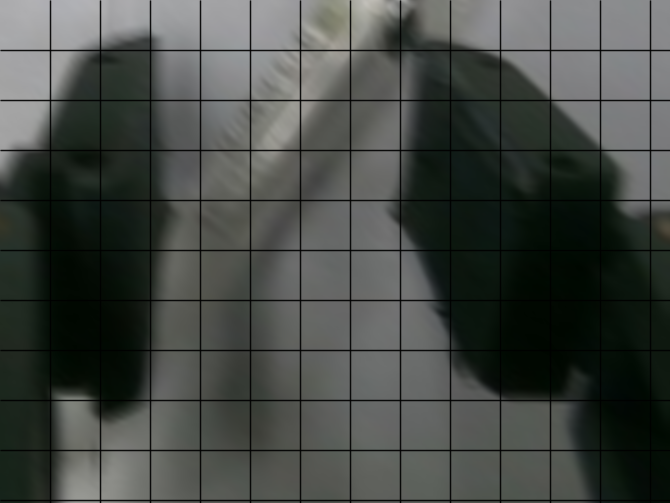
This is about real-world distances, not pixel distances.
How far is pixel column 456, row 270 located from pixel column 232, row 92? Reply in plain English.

About 1.6 inches, straight-line.

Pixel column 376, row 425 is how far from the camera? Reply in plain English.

Roughly 4.8 inches.

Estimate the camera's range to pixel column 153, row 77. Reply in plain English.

3.5 inches.

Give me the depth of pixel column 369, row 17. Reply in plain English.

It's 4.1 inches away.

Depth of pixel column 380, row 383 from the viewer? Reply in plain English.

The depth is 4.7 inches.

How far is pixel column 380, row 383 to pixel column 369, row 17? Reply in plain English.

About 2.0 inches apart.

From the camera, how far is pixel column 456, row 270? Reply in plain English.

It's 3.4 inches away.

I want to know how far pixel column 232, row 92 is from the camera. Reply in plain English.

Estimated at 4.2 inches.

